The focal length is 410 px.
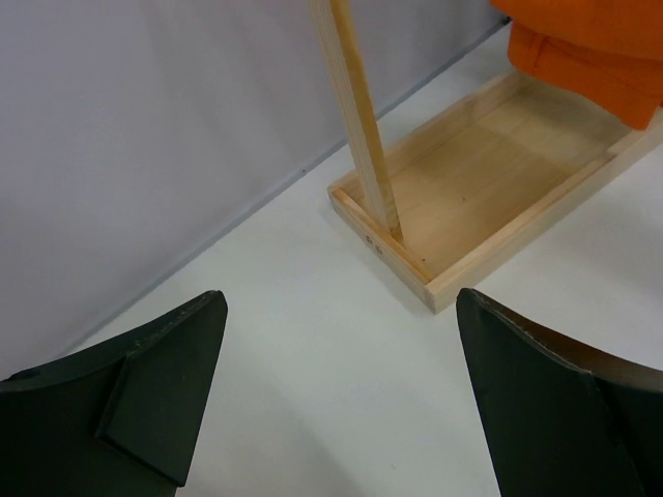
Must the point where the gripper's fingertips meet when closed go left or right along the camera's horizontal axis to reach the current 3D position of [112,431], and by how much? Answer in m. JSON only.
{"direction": "left", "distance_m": 0.045}

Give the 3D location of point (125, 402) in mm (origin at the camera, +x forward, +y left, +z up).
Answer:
(83, 44, -32)

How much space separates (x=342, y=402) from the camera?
453 mm

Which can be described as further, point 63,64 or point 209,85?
point 209,85

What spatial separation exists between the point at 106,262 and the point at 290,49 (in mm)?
414

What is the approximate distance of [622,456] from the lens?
0.062 metres

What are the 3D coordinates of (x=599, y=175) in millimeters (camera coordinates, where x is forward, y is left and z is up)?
(501, -328, 92)

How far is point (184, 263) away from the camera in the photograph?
0.650 meters

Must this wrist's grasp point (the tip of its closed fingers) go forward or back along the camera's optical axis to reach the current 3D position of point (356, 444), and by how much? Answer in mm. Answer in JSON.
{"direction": "forward", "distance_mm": 274}

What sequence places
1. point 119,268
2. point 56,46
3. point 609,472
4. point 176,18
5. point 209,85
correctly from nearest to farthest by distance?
1. point 609,472
2. point 56,46
3. point 176,18
4. point 209,85
5. point 119,268

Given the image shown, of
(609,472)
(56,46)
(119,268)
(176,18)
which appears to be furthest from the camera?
(119,268)

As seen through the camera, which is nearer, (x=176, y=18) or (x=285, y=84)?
(x=176, y=18)

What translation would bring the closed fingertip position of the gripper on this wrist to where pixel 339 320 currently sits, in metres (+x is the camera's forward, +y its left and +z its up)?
(0.366, -0.002, -0.071)

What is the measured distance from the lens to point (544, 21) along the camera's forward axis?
1.452 feet

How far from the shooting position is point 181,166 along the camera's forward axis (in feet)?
1.915

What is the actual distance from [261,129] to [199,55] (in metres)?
0.144

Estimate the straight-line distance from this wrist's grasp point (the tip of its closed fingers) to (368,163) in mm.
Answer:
302

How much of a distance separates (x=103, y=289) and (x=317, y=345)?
1.151 feet

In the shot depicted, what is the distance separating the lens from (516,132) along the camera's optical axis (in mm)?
625

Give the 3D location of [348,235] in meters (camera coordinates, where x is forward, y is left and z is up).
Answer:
(0.594, -0.017, 0.020)

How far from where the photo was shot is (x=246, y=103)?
0.594 metres

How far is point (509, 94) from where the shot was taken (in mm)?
664

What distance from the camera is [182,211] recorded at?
0.624 m

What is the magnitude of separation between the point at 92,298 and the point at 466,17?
2.712ft

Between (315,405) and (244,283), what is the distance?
0.214 m

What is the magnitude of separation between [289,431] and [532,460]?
0.403 metres
